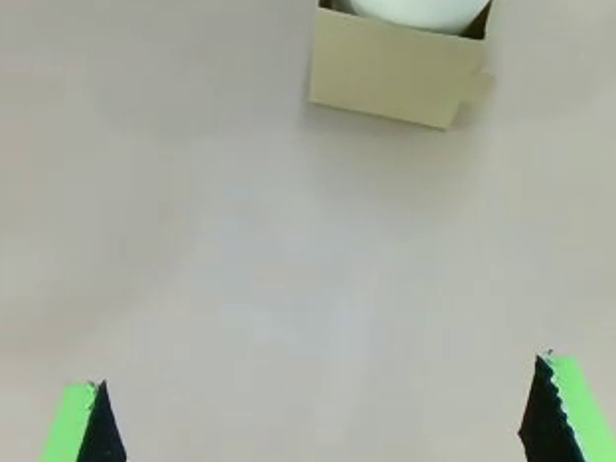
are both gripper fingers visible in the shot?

Yes, one shows at each bottom corner.

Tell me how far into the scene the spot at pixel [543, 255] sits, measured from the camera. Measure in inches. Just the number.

15.1

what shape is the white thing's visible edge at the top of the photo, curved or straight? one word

Curved

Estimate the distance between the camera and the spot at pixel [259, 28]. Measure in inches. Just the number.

16.6

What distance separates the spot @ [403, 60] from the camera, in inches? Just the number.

13.8

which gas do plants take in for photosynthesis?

Carbon dioxide

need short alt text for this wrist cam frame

Gripper facing a small tan box on a pale surface

